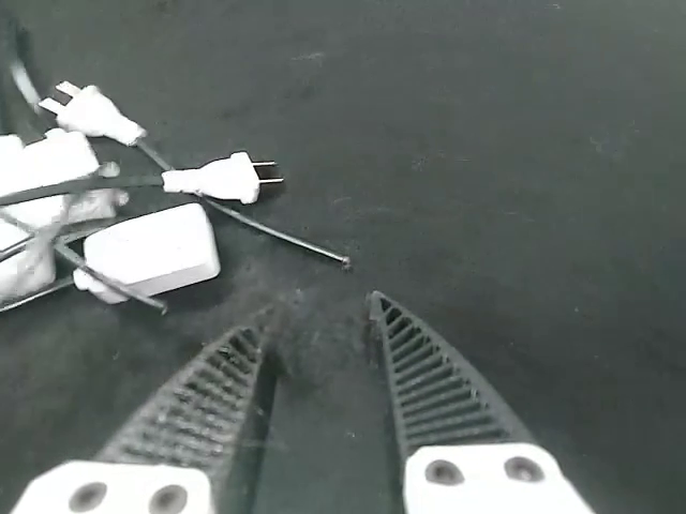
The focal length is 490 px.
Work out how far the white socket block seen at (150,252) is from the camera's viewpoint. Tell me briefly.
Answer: Close to 199 millimetres.
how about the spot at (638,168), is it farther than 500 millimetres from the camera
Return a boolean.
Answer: false
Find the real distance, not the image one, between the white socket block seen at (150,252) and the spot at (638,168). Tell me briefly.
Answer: They're about 233 millimetres apart.
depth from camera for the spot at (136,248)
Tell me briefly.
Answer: Maybe 200 millimetres.
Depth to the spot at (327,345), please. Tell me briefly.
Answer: The camera is 201 millimetres from the spot at (327,345).
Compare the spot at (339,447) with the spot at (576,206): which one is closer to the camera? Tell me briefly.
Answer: The spot at (339,447).
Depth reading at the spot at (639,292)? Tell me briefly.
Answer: Roughly 211 millimetres from the viewpoint.
